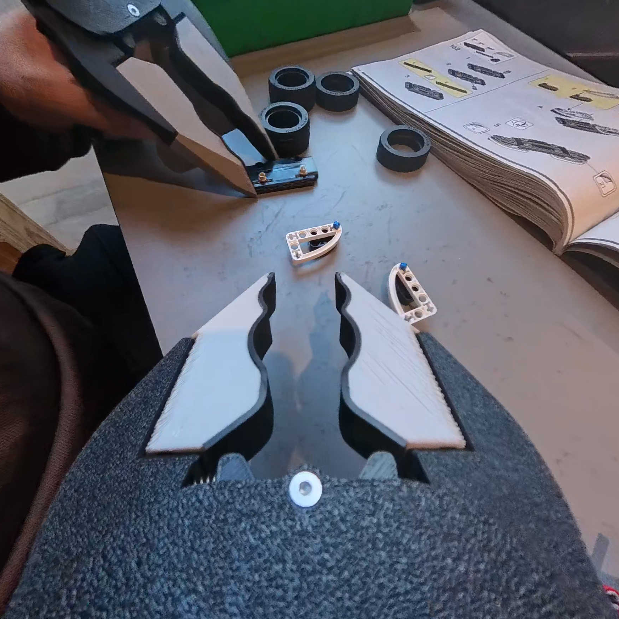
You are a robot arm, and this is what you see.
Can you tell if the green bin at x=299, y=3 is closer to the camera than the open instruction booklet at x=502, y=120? No.
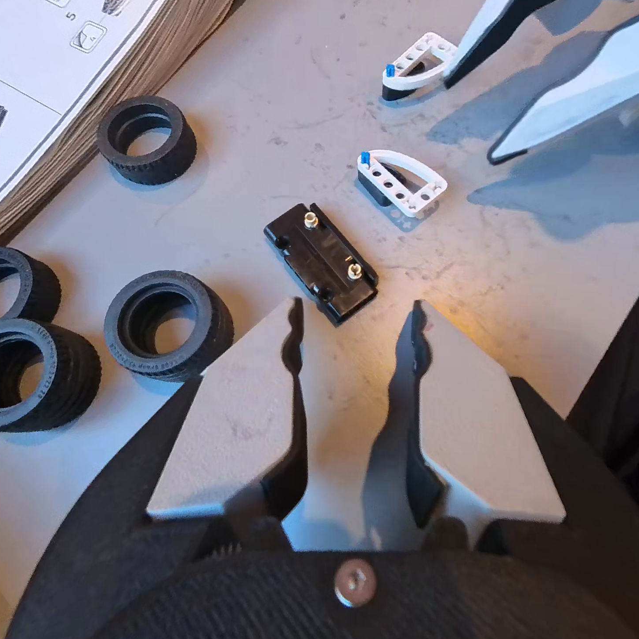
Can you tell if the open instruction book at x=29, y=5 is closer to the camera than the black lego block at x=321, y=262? No.
